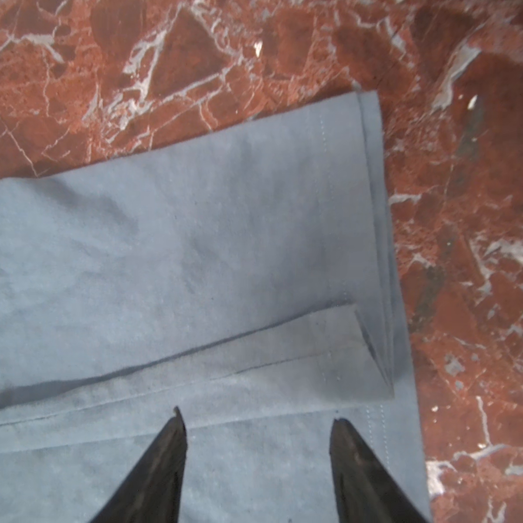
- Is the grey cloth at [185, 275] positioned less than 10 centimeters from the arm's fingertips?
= Yep.
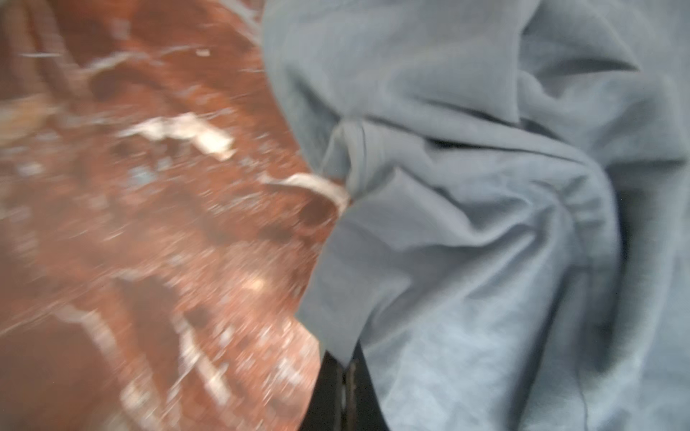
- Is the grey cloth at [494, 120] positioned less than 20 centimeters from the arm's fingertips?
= Yep.
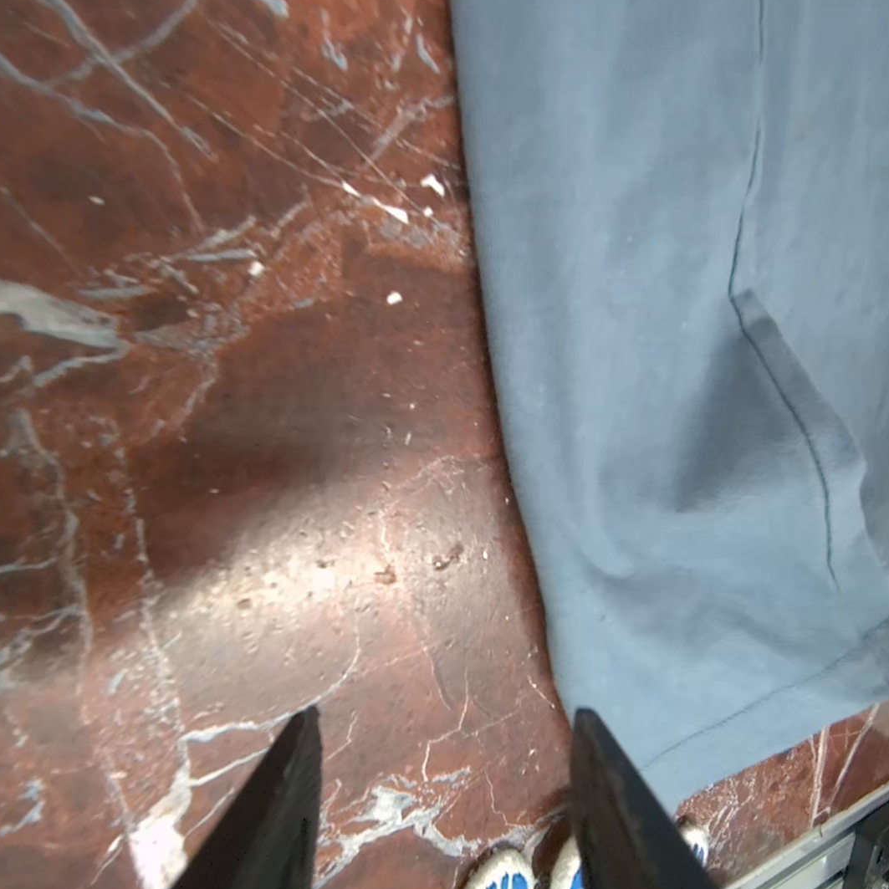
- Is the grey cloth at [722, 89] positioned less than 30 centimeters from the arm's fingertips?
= Yep.
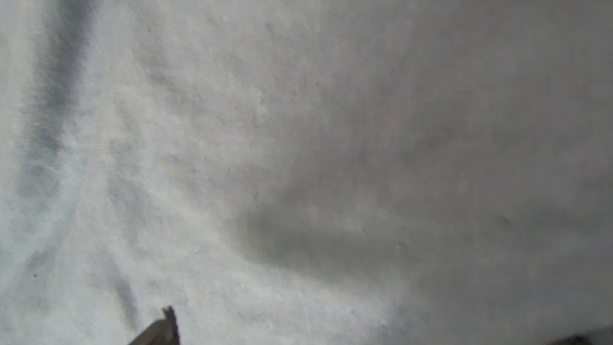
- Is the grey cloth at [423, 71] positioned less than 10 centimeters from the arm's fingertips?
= Yep.
